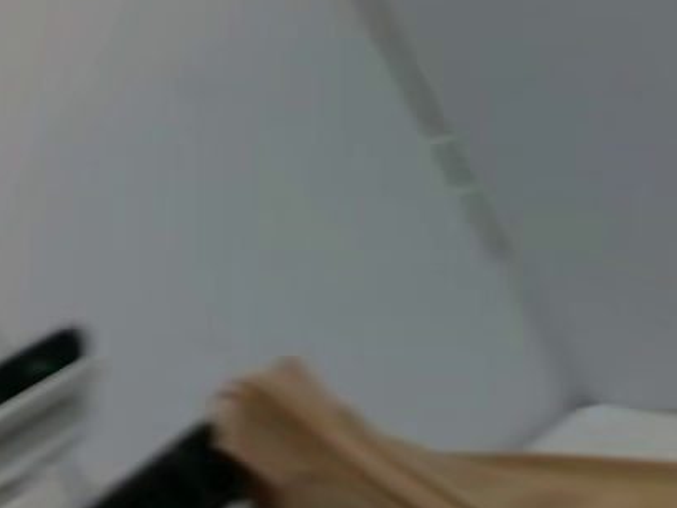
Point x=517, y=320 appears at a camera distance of 933 mm.
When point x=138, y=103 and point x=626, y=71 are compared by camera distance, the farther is point x=138, y=103.
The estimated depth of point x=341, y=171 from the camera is 886 mm.
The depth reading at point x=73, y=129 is 819 mm.
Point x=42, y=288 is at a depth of 807 mm.
